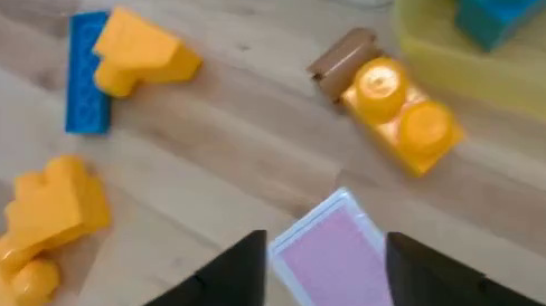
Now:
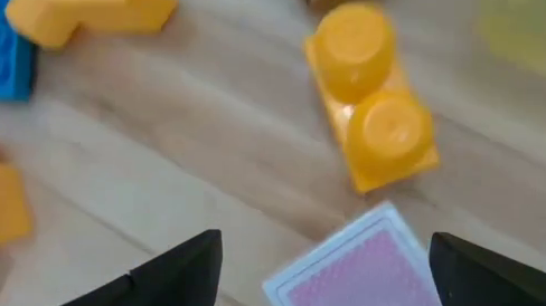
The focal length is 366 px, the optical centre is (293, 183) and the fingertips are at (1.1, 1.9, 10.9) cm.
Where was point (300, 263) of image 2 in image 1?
[287, 232]
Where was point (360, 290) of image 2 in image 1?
[328, 249]
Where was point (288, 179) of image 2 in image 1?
[280, 176]
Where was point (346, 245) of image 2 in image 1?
[317, 217]
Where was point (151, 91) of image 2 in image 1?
[188, 121]
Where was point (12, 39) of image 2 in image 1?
[96, 93]
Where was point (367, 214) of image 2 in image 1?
[331, 196]
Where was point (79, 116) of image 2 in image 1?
[141, 142]
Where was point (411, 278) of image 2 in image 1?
[361, 239]
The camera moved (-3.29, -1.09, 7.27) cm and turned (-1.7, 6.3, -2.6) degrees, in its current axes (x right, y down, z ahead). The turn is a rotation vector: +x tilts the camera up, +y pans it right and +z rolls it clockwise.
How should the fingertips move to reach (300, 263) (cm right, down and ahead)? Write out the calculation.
Match in image 1: (287, 232)
Lens distortion: small
Corrected for the turn = (287, 232) rotated by (1.7, -6.3, 2.6) degrees = (245, 220)
Parallax in x = 245 − 300 = -55 px
Pixels from centre = 245 − 293 = -48 px
Depth = (focal length × move right − pixels from centre × move ahead) ÷ parallax = (366 × (-3.29) − (-48) × 7.27) ÷ (-55) = (-1204.14 − (-348.96)) ÷ (-55) = -855.18 ÷ (-55) = 15.5 cm
Right of the camera = (x − centre x) × depth ÷ focal length = (300 − 293) × 15.5 ÷ 366 = 0.3 cm
Down from the camera = (y − centre y) × depth ÷ focal length = (263 − 183) × 15.5 ÷ 366 = 3.4 cm
From the fingertips = (right, down, depth) − fingertips = (0.3, 3.4, 15.5) − (1.1, 1.9, 10.9) = (-0.8, 1.5, 4.6) cm
If I closed now, would that point be between the fingertips? no
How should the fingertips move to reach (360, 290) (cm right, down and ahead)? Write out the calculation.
Match in image 1: (328, 249)
Lens distortion: small
Corrected for the turn = (328, 249) rotated by (1.7, -6.3, 2.6) degrees = (285, 238)
Parallax in x = 285 − 360 = -75 px
Pixels from centre = 285 − 293 = -8 px
Depth = (focal length × move right − pixels from centre × move ahead) ÷ parallax = (366 × (-3.29) − (-8) × 7.27) ÷ (-75) = (-1204.14 − (-58.16)) ÷ (-75) = -1145.98 ÷ (-75) = 15.3 cm
Right of the camera = (x − centre x) × depth ÷ focal length = (360 − 293) × 15.3 ÷ 366 = 2.8 cm
Down from the camera = (y − centre y) × depth ÷ focal length = (290 − 183) × 15.3 ÷ 366 = 4.5 cm
From the fingertips = (right, down, depth) − fingertips = (2.8, 4.5, 15.3) − (1.1, 1.9, 10.9) = (1.7, 2.6, 4.4) cm
If I closed now, would that point be between the fingertips? no
